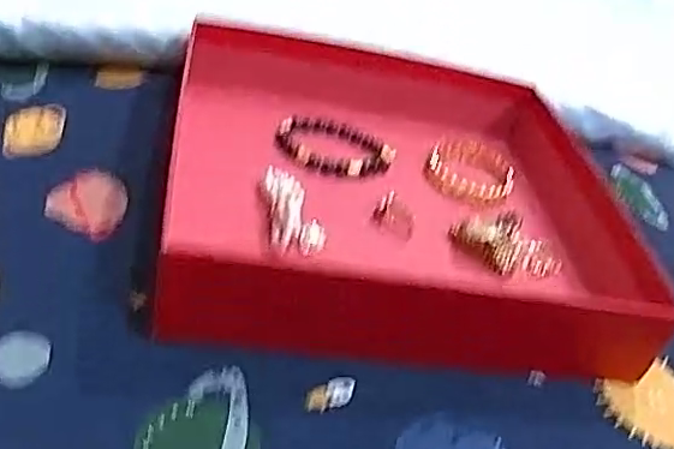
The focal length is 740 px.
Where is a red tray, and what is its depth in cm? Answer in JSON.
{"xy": [386, 300], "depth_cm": 29.2}
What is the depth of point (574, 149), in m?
0.426
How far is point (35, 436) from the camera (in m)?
0.253
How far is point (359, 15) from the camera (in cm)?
53.1
